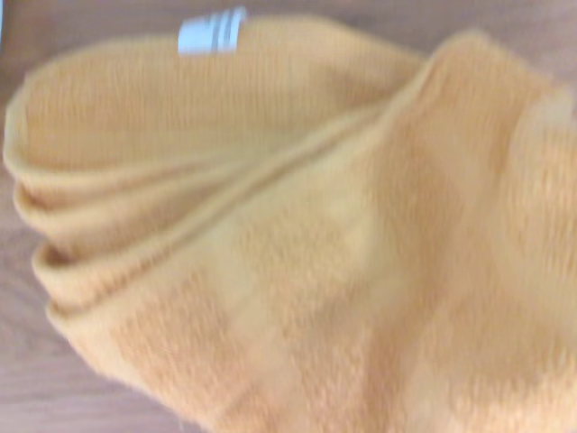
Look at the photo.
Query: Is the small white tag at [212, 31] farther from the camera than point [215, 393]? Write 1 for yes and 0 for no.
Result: 1
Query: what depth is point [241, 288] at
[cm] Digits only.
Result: 17.3
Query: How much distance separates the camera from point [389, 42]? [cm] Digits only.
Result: 22.9
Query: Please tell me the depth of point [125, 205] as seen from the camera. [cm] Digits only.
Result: 17.6
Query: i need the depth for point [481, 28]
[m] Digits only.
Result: 0.232
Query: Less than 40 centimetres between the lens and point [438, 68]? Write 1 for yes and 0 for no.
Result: 1
